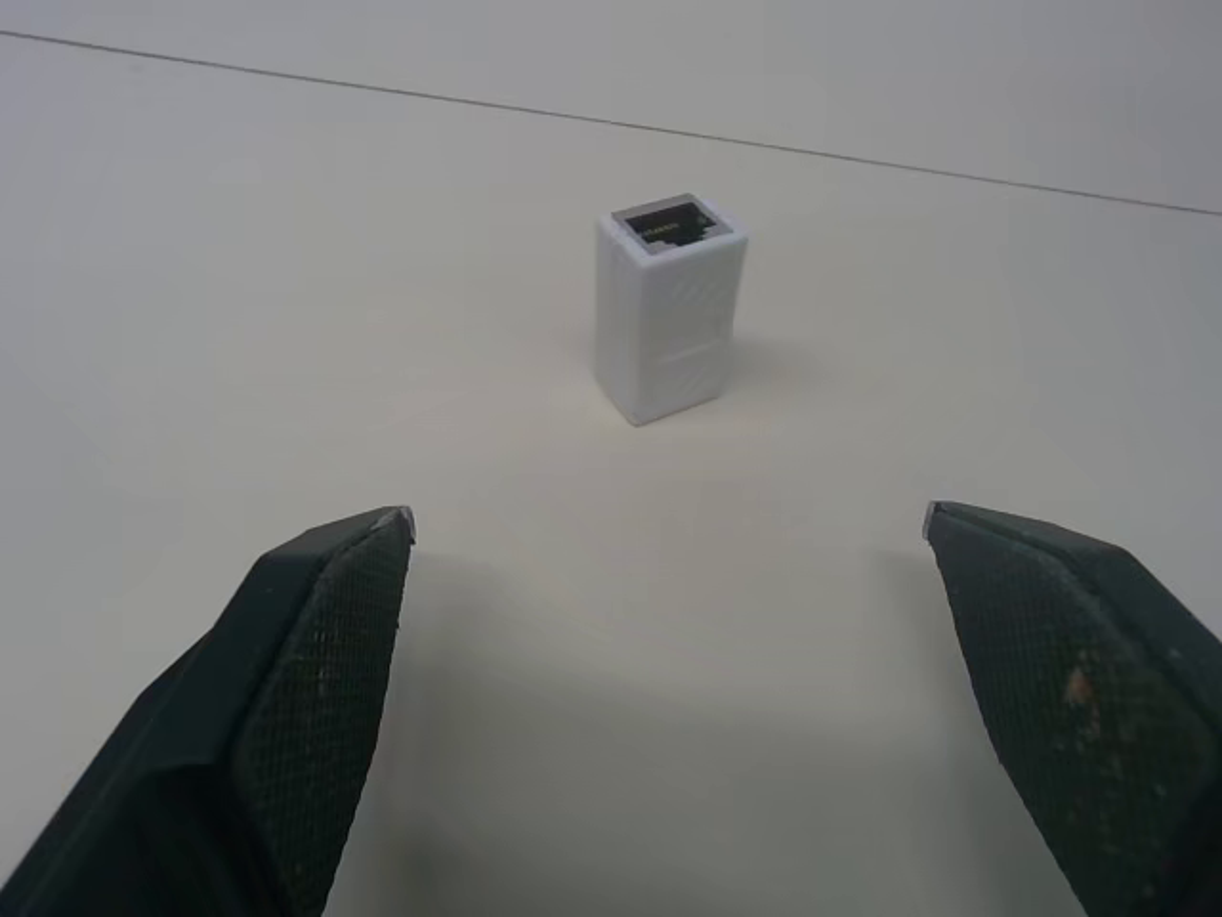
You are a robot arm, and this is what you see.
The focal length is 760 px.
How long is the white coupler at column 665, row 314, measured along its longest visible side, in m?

Looks like 0.036 m.

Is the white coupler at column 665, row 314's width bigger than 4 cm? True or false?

false

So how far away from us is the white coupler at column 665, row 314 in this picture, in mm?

It's about 117 mm away.

